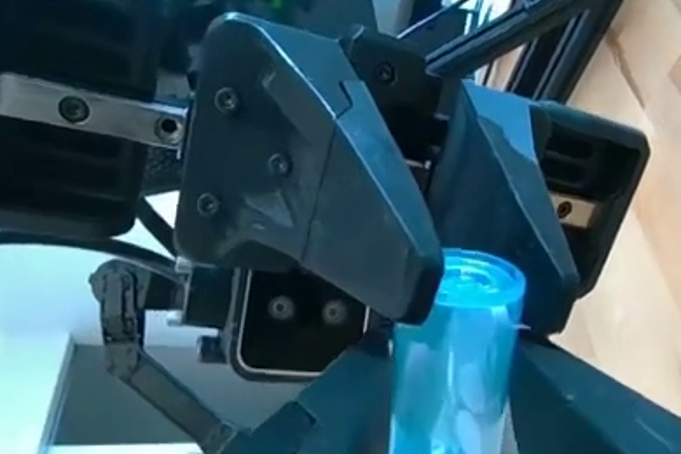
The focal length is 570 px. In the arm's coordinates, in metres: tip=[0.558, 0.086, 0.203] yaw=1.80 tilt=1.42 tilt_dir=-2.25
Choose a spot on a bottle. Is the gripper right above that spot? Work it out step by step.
Bottle: pixel (444, 411)
Going straight down, the gripper lands: right of the image
Gap right in the image ≈ 0.006 m, ignoring height (the point only appears left of the landing spot because of the viewpoint)
Gap up in the image ≈ -0.014 m
Image right, in the arm's axes = (cos(yaw), sin(yaw)) = (cos(1.80), sin(1.80)) = (-0.227, 0.974)
Image up, in the arm's axes = (-sin(yaw), cos(yaw)) = (-0.974, -0.227)
Move = gap right × image right + gap up × image up = 0.006 × (-0.227, 0.974) + (-0.014) × (-0.974, -0.227) = (0.012, 0.009) m
Goal = tip + move = (0.558, 0.086) + (0.012, 0.009) = (0.570, 0.095) m
Length of the move = √(0.012² + 0.009²) = 0.015 m
Lined up (within 0.02 m)? 0.015 < 0.02, so yes
